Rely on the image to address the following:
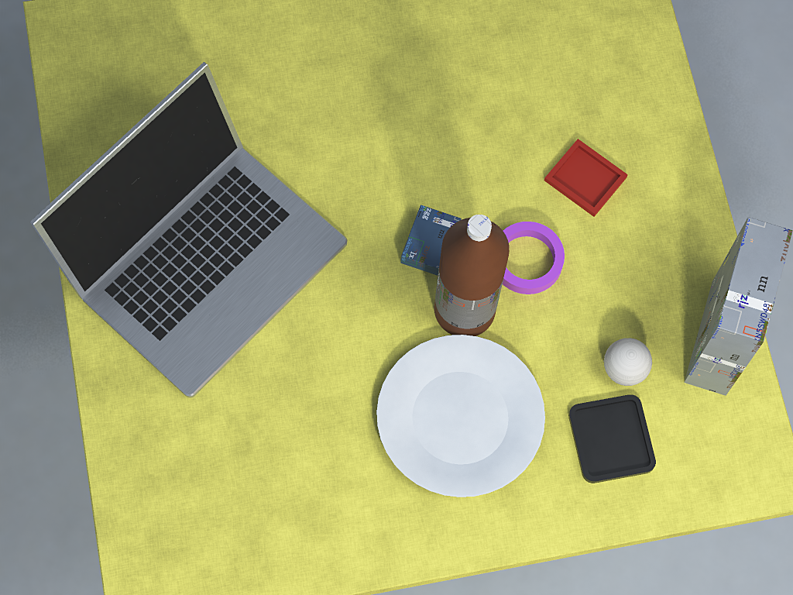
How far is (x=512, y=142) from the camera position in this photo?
2.537 metres

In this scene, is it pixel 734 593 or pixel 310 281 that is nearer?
pixel 310 281

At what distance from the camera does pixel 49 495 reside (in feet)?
10.735

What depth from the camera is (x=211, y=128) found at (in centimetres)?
242.9

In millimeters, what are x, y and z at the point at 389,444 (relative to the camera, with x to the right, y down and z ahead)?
(-9, 202, 2358)

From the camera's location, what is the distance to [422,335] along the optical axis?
2.431m

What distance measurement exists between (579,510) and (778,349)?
3.893 ft

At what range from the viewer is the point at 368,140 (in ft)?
8.311

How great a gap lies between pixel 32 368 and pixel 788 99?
1.649 m

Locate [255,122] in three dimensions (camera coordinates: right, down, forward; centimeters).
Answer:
(-20.9, -25.8, 253.9)

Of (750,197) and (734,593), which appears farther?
(750,197)

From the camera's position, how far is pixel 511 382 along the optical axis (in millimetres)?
2399

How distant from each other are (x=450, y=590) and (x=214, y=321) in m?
1.024

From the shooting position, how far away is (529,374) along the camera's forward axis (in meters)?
2.395

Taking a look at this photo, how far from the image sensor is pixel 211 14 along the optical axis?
8.528 ft

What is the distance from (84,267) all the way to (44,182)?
1.157 m

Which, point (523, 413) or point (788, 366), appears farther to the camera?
point (788, 366)
